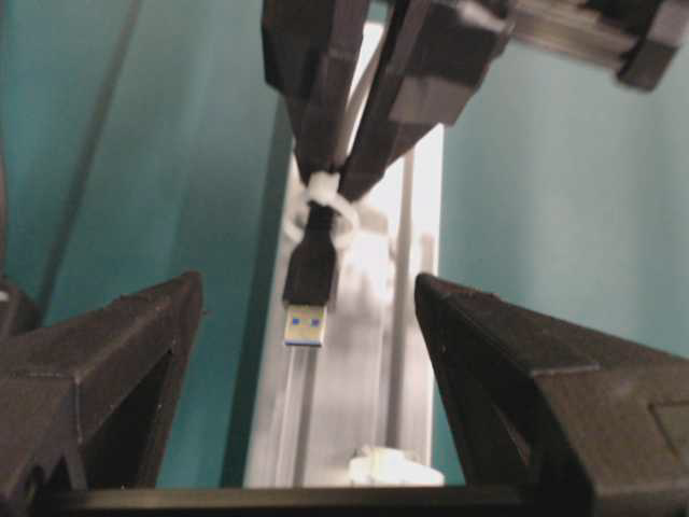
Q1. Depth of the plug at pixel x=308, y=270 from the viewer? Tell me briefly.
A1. The plug at pixel x=308, y=270 is at a depth of 19.5cm.

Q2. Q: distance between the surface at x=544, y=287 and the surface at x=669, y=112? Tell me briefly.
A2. The direct distance between the surface at x=544, y=287 and the surface at x=669, y=112 works out to 11.4cm.

